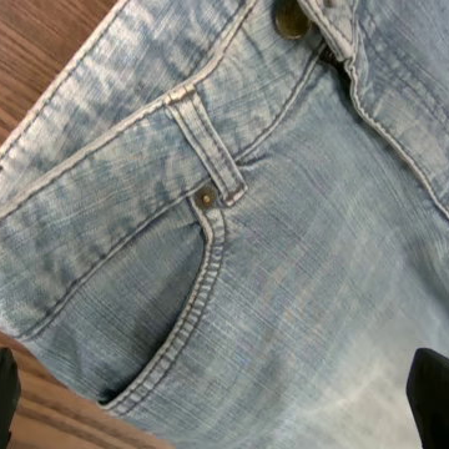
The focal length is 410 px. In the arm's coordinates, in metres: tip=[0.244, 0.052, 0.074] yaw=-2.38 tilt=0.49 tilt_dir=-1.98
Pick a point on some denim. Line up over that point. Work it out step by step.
Denim: pixel (405, 166)
Where the gripper would land: (130, 263)
Gap right in the picture ~ 0.160 m
Gap up in the picture ~ 0.030 m
Picture right, in the arm's axes = (cos(yaw), sin(yaw)) = (cos(-2.38), sin(-2.38)) = (-0.724, -0.690)
Picture up, in the arm's axes = (-sin(yaw), cos(yaw)) = (0.690, -0.724)
Move = gap right * picture right + gap up * picture up = 0.160 * (-0.724, -0.690) + 0.030 * (0.690, -0.724) = (-0.095, -0.132) m
Goal = tip + move = (0.244, 0.052) + (-0.095, -0.132) = (0.149, -0.080) m
Distance to move = sqrt((-0.095)**2 + (-0.132)**2) = 0.163 m
Already lined up (within 0.02 m)? 0.163 >= 0.02, so no
